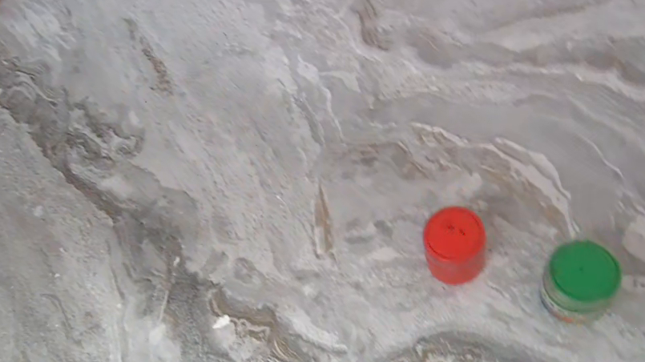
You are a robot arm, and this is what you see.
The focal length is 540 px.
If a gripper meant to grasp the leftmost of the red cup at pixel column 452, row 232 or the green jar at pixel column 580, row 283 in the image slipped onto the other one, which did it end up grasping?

the green jar

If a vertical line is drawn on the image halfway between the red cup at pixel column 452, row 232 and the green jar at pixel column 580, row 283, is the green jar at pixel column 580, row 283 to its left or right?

right

